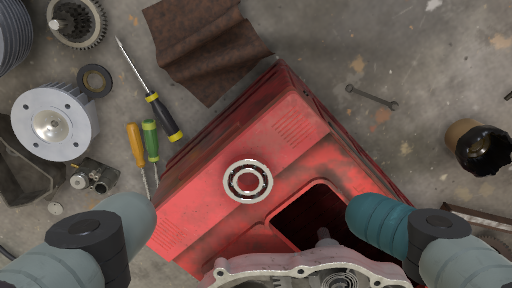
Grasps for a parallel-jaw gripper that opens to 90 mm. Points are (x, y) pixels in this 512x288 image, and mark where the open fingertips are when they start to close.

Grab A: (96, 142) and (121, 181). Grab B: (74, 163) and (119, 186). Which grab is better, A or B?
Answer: B

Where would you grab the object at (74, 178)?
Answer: [[85, 156], [108, 195]]

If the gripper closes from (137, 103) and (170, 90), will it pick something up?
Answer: Yes

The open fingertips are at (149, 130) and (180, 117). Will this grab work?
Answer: No

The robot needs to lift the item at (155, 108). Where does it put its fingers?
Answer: [[138, 94], [159, 83]]

